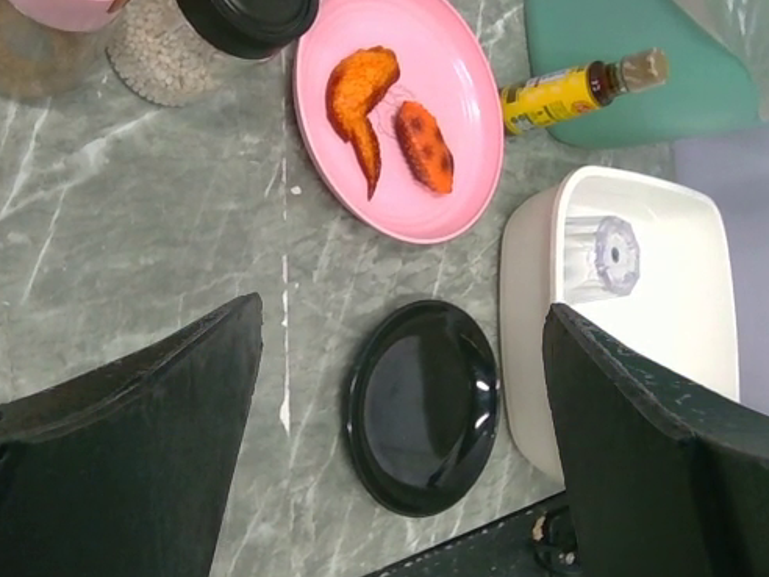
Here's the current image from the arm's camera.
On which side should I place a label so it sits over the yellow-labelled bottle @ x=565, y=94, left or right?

right

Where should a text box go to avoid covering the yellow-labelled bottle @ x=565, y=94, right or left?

left

